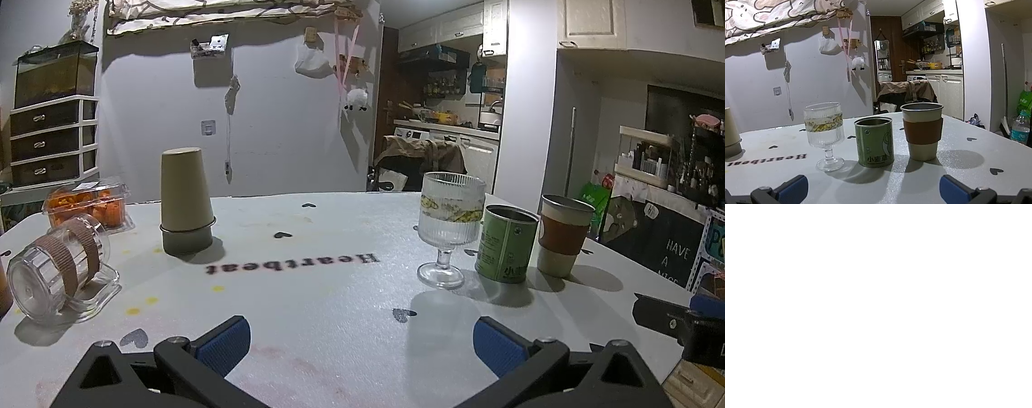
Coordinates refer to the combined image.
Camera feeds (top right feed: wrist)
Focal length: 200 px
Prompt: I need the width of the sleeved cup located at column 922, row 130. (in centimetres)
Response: Somewhere near 7.0 cm.

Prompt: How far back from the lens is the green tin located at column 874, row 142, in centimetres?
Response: Around 36.2 cm.

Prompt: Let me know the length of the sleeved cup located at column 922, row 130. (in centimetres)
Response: 11.7 cm or so.

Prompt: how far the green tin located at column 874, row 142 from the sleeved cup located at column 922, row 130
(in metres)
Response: Around 0.088 m, point to point.

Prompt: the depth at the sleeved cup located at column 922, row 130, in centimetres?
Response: 36.2 cm.

